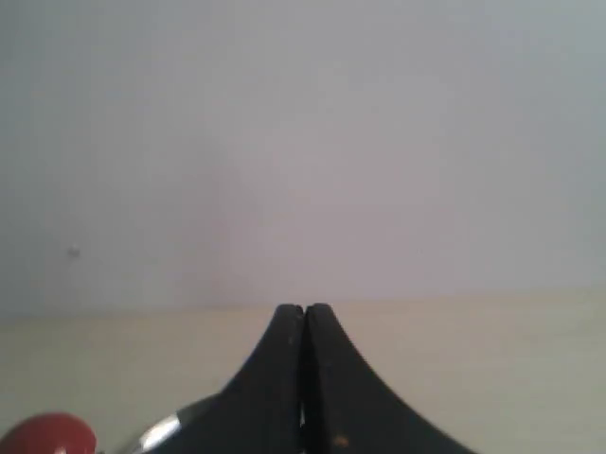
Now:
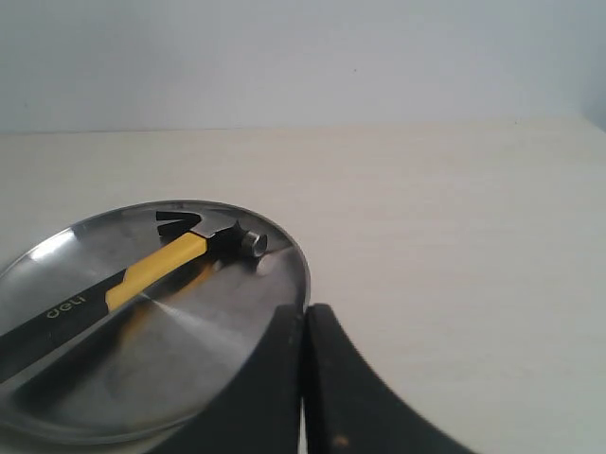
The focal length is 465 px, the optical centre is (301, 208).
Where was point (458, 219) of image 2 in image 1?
[539, 413]
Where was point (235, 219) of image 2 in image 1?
hidden
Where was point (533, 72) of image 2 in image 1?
[595, 246]
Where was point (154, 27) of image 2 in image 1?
[244, 229]
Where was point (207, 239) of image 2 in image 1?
hidden
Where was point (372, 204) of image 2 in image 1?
[449, 394]
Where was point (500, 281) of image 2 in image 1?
out of view
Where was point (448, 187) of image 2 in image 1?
[524, 374]
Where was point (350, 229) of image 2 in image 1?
hidden
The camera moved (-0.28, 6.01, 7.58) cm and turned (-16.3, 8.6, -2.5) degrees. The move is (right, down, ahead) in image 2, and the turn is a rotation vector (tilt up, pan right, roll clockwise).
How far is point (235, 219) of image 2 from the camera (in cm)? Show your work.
In image 1: hidden, so can't triangulate
Estimated depth ≈ 46.8 cm
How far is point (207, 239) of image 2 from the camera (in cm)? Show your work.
In image 1: hidden, so can't triangulate
Estimated depth ≈ 43.3 cm
